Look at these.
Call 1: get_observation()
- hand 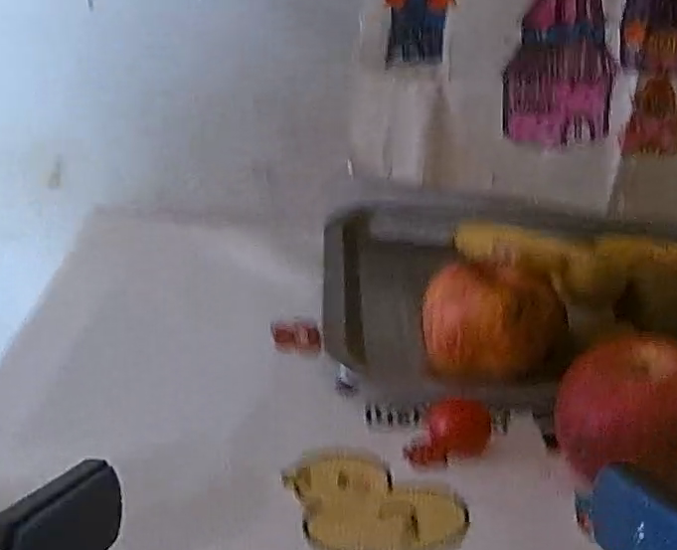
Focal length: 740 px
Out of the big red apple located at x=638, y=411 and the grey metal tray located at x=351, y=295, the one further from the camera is the grey metal tray.
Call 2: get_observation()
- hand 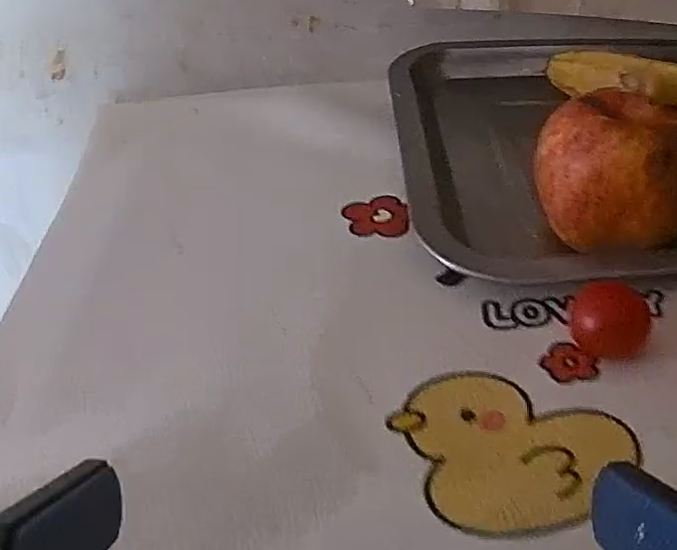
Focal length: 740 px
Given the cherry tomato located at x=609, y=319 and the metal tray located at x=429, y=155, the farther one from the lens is the metal tray.
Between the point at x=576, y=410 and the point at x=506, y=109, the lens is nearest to the point at x=576, y=410.
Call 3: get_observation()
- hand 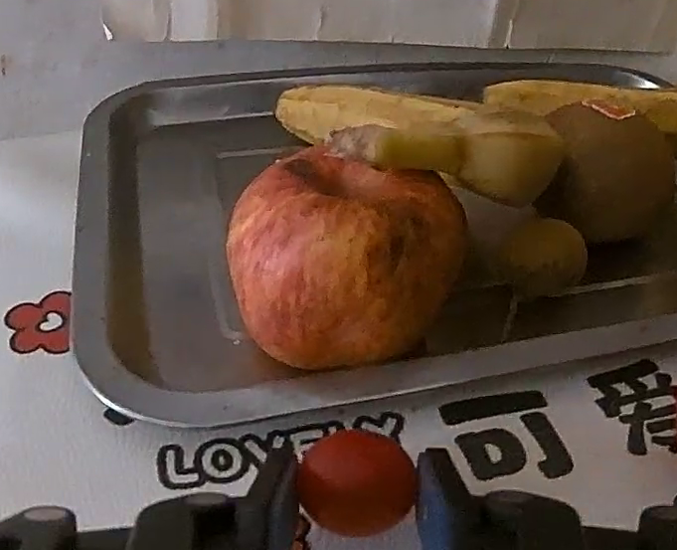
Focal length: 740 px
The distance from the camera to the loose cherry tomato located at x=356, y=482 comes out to 0.142 m.
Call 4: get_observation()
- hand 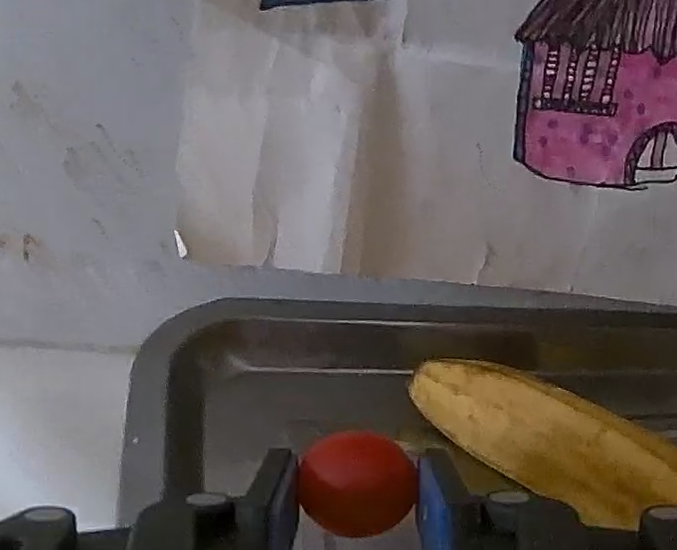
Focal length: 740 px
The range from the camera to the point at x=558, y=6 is 0.204 m.
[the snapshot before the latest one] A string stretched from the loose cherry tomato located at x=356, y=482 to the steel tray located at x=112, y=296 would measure 0.111 m.
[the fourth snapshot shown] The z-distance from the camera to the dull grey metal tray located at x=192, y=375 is 0.221 m.
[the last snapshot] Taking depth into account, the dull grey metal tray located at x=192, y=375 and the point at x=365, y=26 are 0.116 m apart.
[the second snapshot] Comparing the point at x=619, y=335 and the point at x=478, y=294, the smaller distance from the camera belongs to the point at x=619, y=335.
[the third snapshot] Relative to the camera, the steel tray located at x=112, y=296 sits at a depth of 0.218 m.
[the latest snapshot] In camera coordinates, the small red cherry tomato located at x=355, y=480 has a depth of 0.141 m.
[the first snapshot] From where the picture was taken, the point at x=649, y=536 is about 0.107 m away.
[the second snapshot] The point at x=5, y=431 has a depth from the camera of 0.218 m.
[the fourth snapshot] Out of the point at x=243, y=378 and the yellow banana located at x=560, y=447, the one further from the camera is the point at x=243, y=378.
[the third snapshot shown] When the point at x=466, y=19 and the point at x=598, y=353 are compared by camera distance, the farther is the point at x=466, y=19.
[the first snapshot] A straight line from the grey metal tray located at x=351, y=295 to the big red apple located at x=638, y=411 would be 0.185 m long.
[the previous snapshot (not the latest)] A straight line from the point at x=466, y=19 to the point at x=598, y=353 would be 0.200 m long.
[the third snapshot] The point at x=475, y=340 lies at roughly 0.223 m from the camera.
